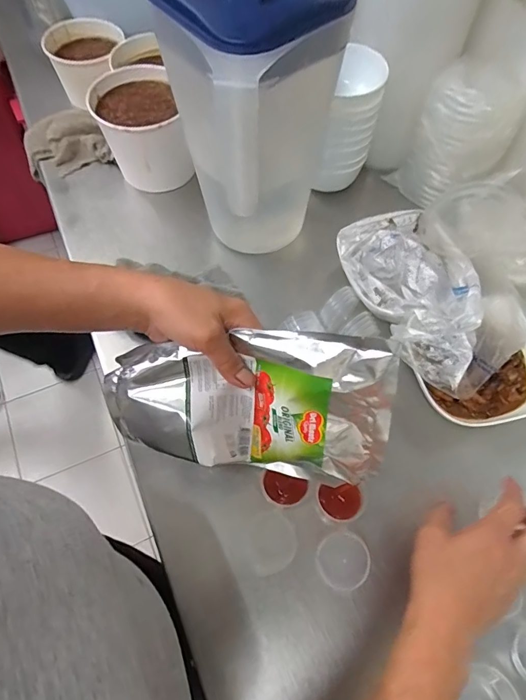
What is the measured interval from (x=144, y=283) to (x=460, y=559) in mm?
313

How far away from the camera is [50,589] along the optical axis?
0.647 ft

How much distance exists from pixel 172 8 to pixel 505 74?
1.377ft

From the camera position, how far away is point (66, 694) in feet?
0.575

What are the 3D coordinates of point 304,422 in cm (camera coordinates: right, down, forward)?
(3.4, 6.0, 33.0)

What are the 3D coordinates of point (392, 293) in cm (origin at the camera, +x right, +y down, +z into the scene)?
(14.7, -6.3, 46.5)

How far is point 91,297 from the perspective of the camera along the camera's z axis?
1.070ft

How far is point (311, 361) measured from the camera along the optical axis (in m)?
0.323

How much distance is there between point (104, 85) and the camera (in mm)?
606

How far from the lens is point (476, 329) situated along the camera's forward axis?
44.6 centimetres

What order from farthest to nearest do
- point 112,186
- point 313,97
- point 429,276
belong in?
point 112,186 → point 429,276 → point 313,97

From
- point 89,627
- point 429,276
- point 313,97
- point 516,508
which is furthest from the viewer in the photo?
point 429,276

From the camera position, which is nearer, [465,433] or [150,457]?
[150,457]

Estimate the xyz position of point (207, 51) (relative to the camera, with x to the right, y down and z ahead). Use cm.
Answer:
(-4.2, -22.7, 33.1)

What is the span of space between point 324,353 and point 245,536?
0.222 meters

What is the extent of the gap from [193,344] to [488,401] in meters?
0.327

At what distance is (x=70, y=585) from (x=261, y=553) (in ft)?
0.767

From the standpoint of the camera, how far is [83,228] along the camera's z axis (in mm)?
609

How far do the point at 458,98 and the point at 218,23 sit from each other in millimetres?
324

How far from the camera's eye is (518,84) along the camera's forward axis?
52.2cm

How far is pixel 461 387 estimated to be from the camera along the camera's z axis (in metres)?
0.427

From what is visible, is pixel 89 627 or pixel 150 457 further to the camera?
pixel 150 457

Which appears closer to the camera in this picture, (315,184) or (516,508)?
(516,508)
